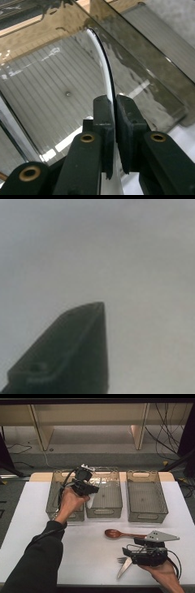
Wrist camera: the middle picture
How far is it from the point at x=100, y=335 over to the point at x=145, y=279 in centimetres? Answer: 15.4
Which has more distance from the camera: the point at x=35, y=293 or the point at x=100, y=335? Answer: point at x=35, y=293
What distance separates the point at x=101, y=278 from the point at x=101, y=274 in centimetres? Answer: 0.4
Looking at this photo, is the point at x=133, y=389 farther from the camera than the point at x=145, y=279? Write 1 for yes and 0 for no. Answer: 0
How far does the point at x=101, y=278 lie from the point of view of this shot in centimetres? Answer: 26.3
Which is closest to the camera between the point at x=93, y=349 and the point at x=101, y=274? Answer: point at x=93, y=349
